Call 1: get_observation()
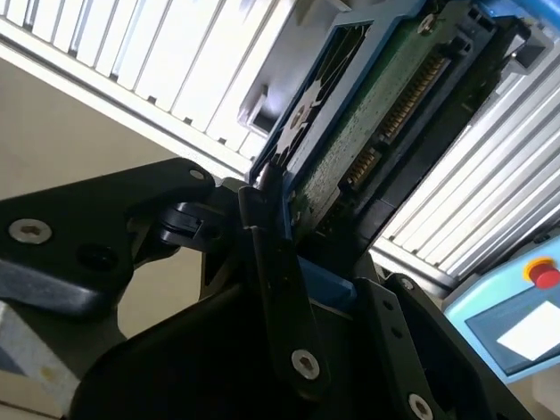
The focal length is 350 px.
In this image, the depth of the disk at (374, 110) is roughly 4.4 inches.
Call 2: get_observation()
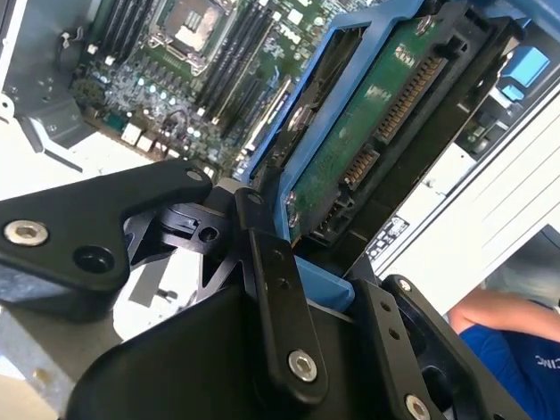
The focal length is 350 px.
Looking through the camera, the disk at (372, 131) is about 4.5 inches away.
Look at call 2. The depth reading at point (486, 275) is 24.9 inches.
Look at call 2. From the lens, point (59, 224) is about 2.8 inches away.
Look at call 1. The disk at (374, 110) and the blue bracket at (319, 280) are 2.2 inches apart.
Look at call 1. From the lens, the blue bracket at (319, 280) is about 4.1 inches away.
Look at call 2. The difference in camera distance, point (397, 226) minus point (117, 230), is 11.4 inches.
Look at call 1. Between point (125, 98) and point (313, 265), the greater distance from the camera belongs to point (125, 98).
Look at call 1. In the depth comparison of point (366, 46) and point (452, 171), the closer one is point (366, 46).
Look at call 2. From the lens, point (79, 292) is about 2.5 inches away.
